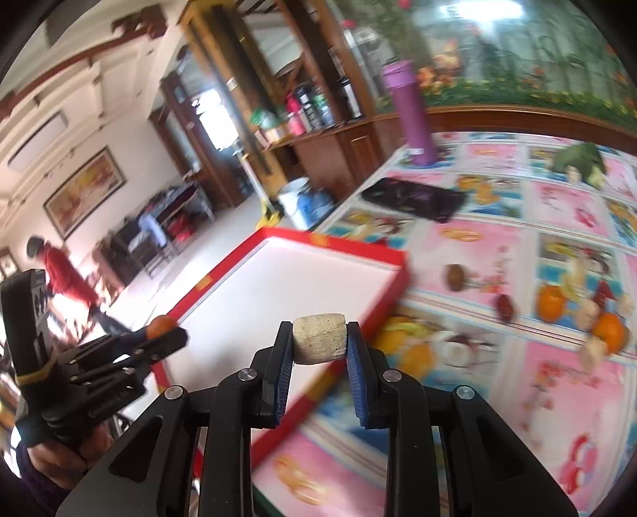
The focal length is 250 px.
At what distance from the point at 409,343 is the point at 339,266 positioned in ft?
0.406

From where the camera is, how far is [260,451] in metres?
0.138

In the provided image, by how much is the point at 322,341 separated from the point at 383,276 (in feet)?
0.479

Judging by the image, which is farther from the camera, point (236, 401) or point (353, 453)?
point (353, 453)

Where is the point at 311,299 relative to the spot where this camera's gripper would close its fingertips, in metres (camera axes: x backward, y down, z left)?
(-0.128, -0.001, 0.006)

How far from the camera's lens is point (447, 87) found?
0.874m

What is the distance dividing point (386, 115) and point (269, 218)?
1.586 metres

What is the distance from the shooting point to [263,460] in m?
0.144

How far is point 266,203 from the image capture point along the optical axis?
2419mm

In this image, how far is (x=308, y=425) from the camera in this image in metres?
0.161

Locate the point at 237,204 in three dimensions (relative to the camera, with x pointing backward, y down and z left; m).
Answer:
(-3.630, -0.966, 1.250)

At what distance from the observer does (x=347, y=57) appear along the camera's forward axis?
1043 mm

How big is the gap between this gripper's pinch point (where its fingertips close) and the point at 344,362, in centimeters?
6.5

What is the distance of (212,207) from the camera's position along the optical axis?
3.921 m

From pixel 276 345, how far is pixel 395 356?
0.128m

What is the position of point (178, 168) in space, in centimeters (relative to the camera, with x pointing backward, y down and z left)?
(-412.7, -196.7, 279.4)

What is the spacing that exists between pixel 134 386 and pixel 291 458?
0.400 ft

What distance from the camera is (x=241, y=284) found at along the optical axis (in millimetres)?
335

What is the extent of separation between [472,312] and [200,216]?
14.619ft

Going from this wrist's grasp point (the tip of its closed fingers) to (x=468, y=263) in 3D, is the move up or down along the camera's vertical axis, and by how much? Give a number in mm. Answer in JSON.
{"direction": "up", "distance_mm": 39}

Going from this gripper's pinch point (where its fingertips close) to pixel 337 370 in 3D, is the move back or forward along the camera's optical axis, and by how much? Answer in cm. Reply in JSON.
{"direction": "forward", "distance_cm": 4.5}

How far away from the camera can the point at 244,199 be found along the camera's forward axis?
3.698 metres

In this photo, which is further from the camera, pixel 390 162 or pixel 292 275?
pixel 390 162

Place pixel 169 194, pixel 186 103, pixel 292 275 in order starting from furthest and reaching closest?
pixel 169 194
pixel 186 103
pixel 292 275

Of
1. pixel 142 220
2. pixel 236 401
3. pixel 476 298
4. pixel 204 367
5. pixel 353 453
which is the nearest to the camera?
pixel 236 401

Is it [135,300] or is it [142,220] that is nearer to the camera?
[135,300]

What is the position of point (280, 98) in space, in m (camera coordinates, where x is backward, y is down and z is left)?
(-1.800, -1.493, 0.319)
